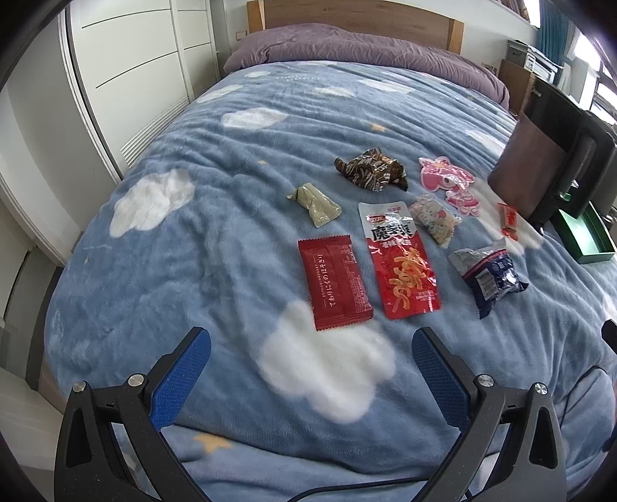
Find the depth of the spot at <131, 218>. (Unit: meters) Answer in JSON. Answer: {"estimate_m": 0.286}
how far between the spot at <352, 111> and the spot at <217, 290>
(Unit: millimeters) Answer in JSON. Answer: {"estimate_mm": 438}
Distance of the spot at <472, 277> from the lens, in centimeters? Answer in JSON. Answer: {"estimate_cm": 21.0}
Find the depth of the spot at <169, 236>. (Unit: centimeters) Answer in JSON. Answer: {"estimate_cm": 26.6}
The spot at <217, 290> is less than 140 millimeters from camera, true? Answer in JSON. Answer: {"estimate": false}
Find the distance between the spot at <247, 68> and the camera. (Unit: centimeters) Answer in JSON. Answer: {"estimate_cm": 85.2}
